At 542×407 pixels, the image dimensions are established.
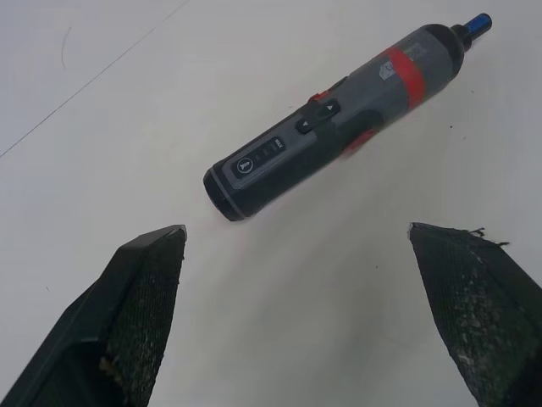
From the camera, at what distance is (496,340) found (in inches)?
2.55

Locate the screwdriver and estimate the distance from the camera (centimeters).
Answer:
(339, 118), 16.0 centimeters

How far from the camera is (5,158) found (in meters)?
0.263

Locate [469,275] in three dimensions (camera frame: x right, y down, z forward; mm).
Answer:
(44, 15, 73)

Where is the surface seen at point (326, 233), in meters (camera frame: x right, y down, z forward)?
(0.029, 0.014, 0.175)

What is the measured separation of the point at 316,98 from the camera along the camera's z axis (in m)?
0.167

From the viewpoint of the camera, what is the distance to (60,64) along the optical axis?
0.282m

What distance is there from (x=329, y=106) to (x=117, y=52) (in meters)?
0.204

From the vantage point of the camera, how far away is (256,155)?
0.162 metres

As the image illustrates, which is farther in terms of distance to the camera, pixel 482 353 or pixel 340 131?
pixel 340 131

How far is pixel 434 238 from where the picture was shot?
8.7cm

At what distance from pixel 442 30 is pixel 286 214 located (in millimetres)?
119

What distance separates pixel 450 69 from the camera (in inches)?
6.36

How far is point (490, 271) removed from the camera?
0.067 metres

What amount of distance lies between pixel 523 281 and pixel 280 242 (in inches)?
4.85

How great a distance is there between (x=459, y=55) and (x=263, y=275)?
14.6 centimetres

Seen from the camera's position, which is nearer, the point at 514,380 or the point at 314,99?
the point at 514,380

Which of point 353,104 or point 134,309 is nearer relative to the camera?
point 134,309
